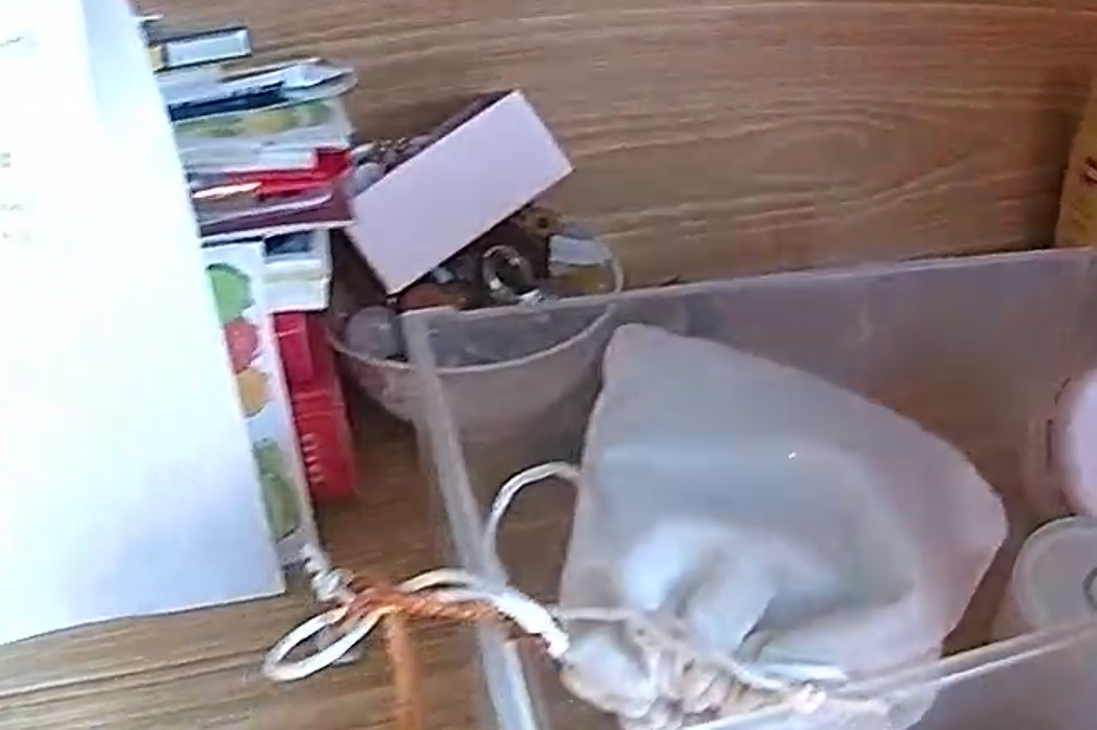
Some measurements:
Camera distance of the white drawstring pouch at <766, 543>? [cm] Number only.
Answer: 19.7
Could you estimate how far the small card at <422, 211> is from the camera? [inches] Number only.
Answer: 12.4
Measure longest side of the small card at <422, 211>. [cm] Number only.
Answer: 7.1
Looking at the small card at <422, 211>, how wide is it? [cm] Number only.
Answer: 3.3
